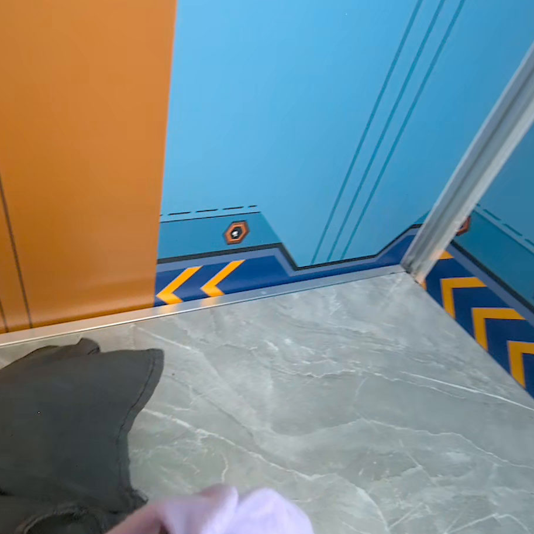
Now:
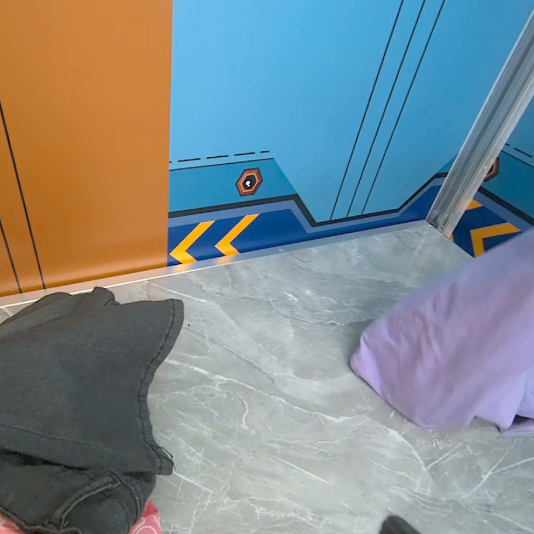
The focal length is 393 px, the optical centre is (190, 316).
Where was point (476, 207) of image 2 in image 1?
[447, 258]
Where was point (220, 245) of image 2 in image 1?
[205, 287]
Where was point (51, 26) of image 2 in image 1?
[51, 96]
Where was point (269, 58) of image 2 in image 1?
[261, 125]
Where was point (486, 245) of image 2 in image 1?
[455, 296]
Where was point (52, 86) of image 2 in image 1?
[49, 148]
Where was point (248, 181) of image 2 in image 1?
[235, 231]
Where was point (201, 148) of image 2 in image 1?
[191, 203]
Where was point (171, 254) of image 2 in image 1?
[157, 296]
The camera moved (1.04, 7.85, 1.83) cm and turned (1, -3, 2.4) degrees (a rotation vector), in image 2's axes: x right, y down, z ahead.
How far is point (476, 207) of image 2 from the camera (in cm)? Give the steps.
Same point in image 1: (447, 258)
Lens distortion: small, but non-square pixels can throw off triangulation
Depth: about 76.9 cm
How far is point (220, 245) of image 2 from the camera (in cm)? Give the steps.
Same point in image 1: (205, 287)
Lens distortion: small, but non-square pixels can throw off triangulation
Depth: about 69.0 cm
